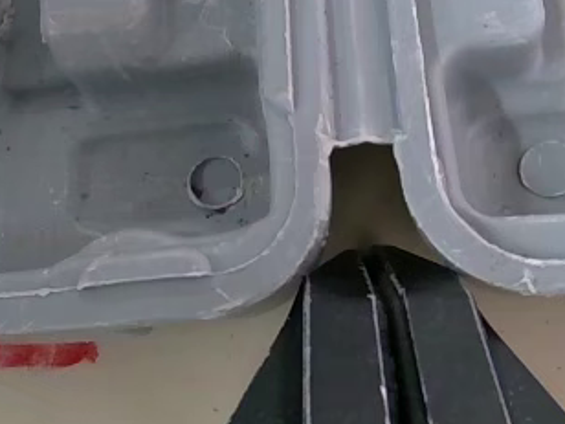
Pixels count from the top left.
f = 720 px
Question: need distance the spot at pixel (538, 235) to the spot at pixel (485, 63)
Answer in inches. Number only.
Answer: 0.9

Question: does the camera sit more than 6 inches from the spot at pixel (538, 235)
Yes or no?
Answer: No.

Question: Please tell me the depth of the spot at pixel (437, 21) as seen from the camera. Answer in inches. Number only.
Answer: 3.3

Question: distance from the spot at pixel (248, 166) to the spot at pixel (367, 281) (inches)? Number only.
Answer: 0.9

Question: What's the distance to the spot at pixel (386, 15) from the camera position (inches)? Number only.
Answer: 3.3

